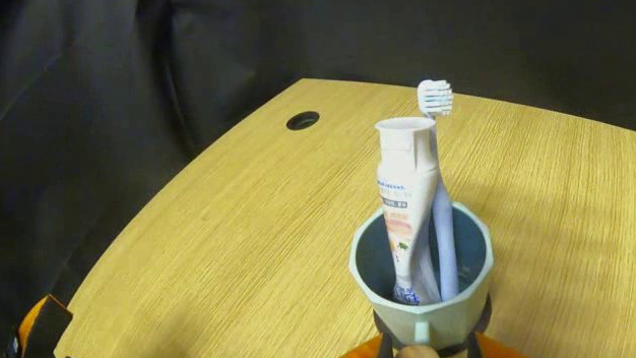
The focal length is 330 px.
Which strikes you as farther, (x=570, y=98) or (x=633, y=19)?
(x=570, y=98)

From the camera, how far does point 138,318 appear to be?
0.981ft

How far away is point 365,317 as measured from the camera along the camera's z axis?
0.220m

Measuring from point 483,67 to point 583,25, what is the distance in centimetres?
14.8

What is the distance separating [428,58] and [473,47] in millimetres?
72

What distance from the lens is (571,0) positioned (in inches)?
8.76

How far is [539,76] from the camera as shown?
320mm

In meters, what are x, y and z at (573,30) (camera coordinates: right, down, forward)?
(0.246, -0.197, 0.246)

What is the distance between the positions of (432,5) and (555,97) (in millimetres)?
199

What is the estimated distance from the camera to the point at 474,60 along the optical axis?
36.9cm

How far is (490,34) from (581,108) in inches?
5.95

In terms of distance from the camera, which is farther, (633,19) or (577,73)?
(577,73)

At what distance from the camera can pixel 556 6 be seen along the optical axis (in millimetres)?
241

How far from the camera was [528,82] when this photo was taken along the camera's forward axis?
0.337 meters

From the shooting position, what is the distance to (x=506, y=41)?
317mm

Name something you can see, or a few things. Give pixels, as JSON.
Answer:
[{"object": "light blue toothbrush", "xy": [442, 224]}, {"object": "wooden desk", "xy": [635, 254]}, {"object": "dark round coaster", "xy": [485, 319]}, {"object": "white toothpaste tube", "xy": [406, 203]}, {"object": "pale teal cup", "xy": [422, 315]}]

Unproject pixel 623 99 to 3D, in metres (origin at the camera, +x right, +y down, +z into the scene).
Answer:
(0.328, -0.124, 0.253)
